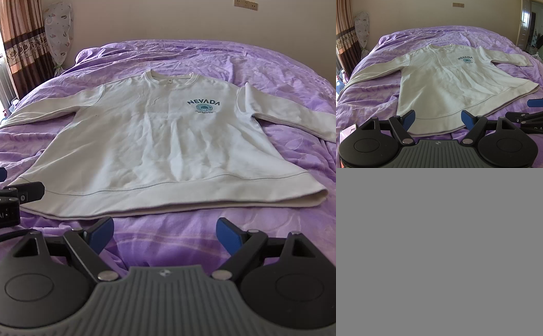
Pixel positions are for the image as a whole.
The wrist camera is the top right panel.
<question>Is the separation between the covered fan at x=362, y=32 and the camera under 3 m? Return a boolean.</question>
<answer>True</answer>
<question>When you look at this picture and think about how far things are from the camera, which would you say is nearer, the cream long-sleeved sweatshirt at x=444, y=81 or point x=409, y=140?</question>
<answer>Point x=409, y=140</answer>
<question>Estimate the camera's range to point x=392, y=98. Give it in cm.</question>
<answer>31.2 cm</answer>
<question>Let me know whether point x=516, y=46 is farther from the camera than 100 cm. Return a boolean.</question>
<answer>True</answer>
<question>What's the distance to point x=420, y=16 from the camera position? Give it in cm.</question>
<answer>162.4 cm</answer>
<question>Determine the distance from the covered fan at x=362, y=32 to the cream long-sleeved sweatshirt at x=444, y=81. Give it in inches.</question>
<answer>78.1 in</answer>
